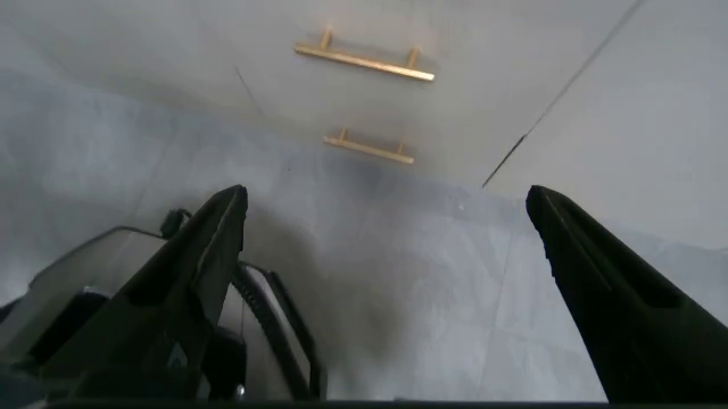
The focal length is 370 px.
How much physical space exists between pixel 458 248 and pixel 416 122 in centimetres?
30.5

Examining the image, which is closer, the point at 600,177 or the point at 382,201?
the point at 600,177

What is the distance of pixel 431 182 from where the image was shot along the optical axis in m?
0.762

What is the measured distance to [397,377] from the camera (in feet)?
2.184

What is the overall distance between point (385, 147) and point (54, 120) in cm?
76.6

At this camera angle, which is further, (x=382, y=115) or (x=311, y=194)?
(x=311, y=194)

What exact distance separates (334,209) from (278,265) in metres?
0.156

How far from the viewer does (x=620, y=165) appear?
1.629 ft

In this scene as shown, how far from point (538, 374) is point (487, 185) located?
1.144 ft

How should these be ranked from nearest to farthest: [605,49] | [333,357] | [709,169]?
[605,49] → [709,169] → [333,357]

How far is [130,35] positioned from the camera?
19.83 inches

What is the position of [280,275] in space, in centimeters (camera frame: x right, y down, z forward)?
(-16.1, 14.4, 72.8)

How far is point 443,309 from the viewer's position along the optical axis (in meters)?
0.691

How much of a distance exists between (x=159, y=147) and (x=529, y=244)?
0.795 meters

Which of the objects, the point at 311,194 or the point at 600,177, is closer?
the point at 600,177

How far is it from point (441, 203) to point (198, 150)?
20.70 inches

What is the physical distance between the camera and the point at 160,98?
0.703 metres

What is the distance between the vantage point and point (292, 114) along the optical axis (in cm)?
60.5

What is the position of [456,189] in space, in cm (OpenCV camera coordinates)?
(19.2, -2.7, 75.7)

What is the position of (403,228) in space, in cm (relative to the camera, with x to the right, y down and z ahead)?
(8.0, 5.3, 73.5)

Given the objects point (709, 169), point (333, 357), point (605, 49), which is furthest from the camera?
point (333, 357)

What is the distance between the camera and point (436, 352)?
672 millimetres

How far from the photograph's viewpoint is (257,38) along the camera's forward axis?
1.416ft
